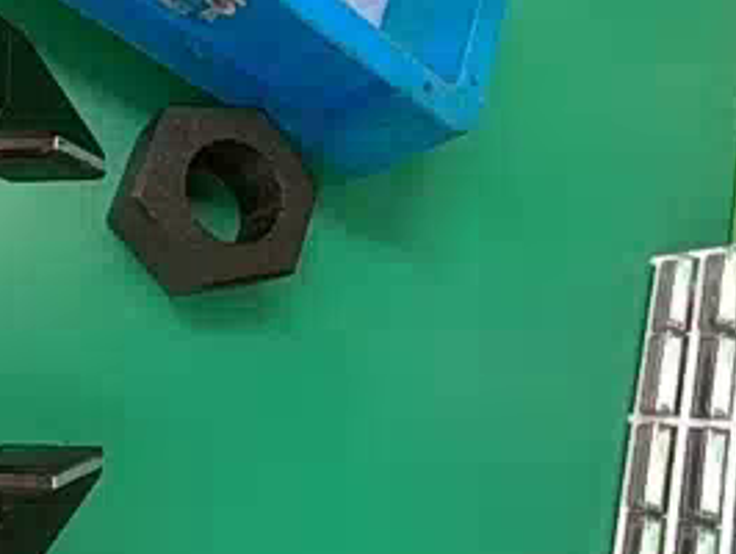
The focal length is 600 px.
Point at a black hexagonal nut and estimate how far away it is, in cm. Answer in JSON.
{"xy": [225, 142], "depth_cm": 29.0}
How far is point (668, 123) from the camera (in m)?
0.635
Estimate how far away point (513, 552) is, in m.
0.452
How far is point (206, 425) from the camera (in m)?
0.319
